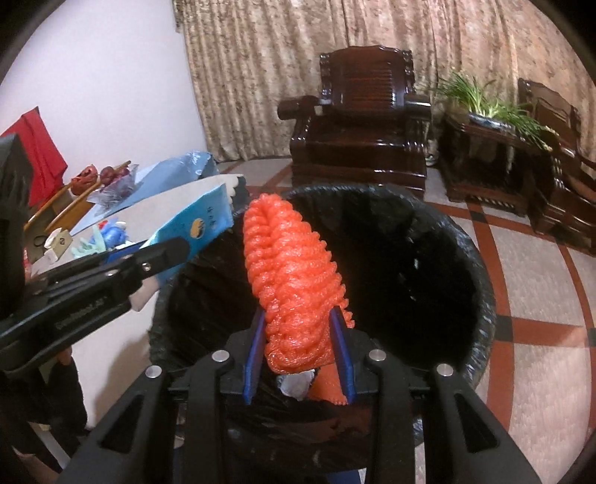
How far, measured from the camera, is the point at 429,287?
242 millimetres

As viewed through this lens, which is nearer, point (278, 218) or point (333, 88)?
point (278, 218)

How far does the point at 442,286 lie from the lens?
0.218m

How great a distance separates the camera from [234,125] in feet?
6.875

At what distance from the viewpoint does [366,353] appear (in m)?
0.079

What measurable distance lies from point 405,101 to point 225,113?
1949 mm

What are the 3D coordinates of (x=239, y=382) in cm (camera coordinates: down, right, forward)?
(4.3, -2.0, 6.7)

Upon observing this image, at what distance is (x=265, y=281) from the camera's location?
12.6 cm

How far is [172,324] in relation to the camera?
0.188m

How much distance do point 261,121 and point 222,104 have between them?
0.526m

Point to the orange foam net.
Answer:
(290, 267)

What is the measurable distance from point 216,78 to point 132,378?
8.650ft

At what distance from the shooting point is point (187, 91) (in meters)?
1.875

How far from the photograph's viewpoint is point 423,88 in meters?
1.142

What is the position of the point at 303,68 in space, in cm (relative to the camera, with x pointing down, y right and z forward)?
(-160.5, 4.3, 149.6)

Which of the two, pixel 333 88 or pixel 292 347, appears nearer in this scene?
pixel 292 347

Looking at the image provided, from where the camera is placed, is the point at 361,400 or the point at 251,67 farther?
the point at 251,67

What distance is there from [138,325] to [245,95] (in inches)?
92.40
